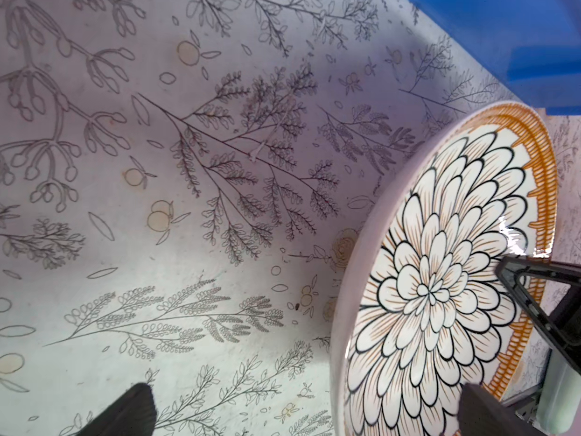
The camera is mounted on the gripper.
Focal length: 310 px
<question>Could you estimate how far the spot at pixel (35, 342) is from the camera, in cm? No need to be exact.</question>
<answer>13</answer>
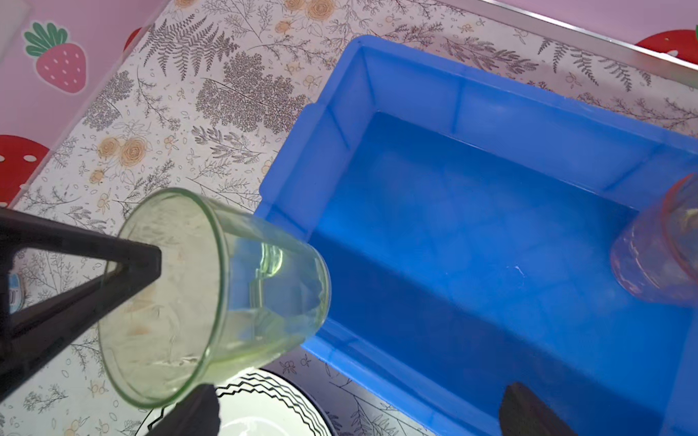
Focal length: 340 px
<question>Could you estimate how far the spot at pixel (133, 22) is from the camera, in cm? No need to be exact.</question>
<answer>56</answer>
